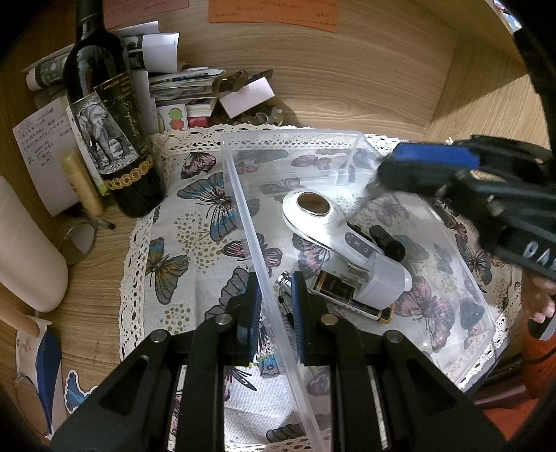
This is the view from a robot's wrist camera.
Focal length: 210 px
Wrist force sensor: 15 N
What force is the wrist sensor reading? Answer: 15 N
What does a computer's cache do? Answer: It keeps recently or often used data close at hand so it can be fetched faster.
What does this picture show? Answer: A black gripper reaches over a clear plastic bin of assorted items on a wooden surface, with a bottle and some papers nearby.
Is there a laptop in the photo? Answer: No, there isn't.
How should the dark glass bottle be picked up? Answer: Grip it firmly around the body and keep it upright.
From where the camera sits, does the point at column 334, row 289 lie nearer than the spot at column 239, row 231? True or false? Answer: True
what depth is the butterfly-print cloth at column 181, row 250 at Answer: 7.5 in
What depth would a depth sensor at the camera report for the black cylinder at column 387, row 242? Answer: 7.2 in
